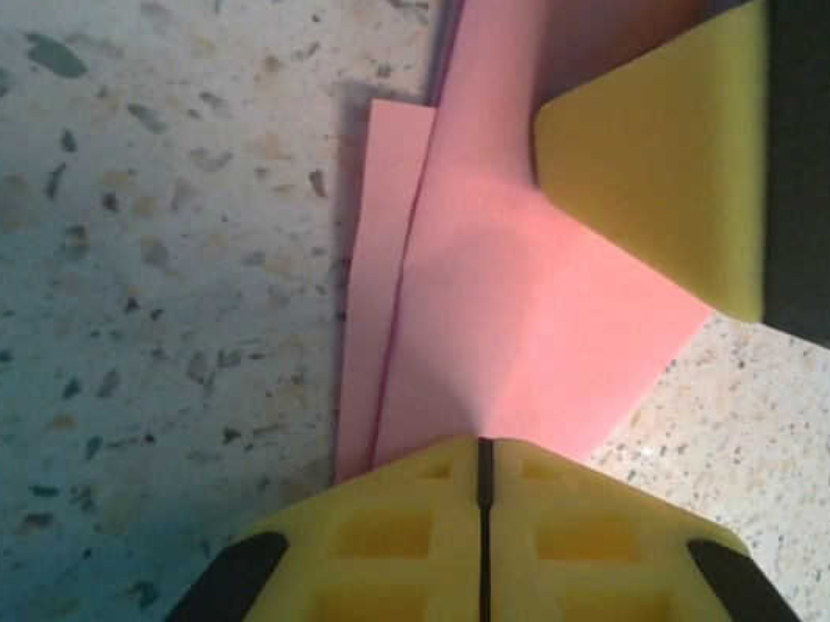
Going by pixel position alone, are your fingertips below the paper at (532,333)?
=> yes
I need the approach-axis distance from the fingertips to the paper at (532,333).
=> 1.6 centimeters
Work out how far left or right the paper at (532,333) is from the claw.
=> right 0.7 centimeters
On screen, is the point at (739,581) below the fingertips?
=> yes
